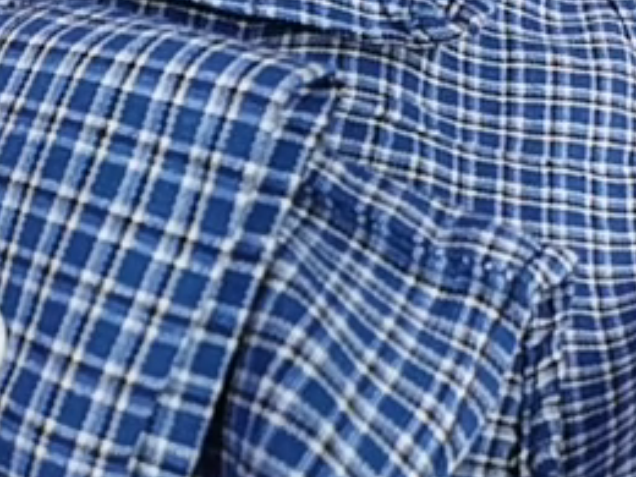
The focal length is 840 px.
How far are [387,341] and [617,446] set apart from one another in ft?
0.122

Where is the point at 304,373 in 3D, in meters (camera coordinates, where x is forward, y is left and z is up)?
(0.102, 0.002, -0.016)

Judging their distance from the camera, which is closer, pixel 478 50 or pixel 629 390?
pixel 629 390

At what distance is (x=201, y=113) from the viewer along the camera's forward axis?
0.102m

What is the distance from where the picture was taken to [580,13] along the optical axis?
155 millimetres

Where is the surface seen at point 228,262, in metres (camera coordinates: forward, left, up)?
(0.100, 0.011, -0.003)

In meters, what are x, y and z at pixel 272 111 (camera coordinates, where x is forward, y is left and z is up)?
(0.101, 0.005, 0.015)

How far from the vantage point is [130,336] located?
0.100m

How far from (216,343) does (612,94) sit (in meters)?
0.090

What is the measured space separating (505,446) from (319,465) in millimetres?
32

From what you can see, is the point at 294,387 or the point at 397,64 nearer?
the point at 294,387

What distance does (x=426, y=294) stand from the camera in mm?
113

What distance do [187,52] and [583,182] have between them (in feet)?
0.232

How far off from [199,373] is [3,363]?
2.6 cm

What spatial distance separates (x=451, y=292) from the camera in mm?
113

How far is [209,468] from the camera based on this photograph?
0.102m

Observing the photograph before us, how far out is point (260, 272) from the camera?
0.100 meters

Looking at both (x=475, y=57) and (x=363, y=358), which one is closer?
(x=363, y=358)

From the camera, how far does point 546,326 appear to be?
0.120 m

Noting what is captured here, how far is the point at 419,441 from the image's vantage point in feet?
0.336
